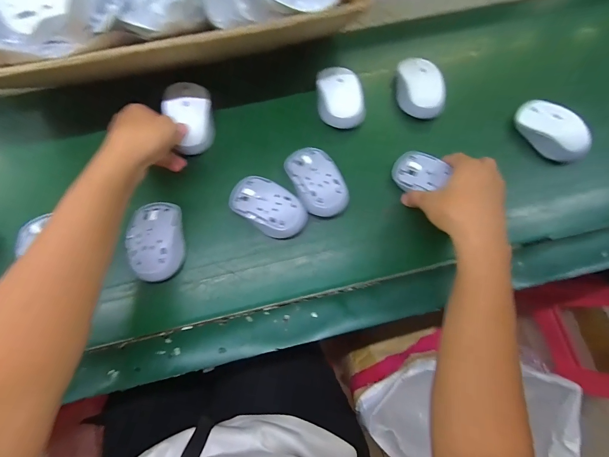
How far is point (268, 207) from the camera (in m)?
0.391
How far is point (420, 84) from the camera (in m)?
0.439
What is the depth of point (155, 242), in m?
0.378
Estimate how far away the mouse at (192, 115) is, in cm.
43.1
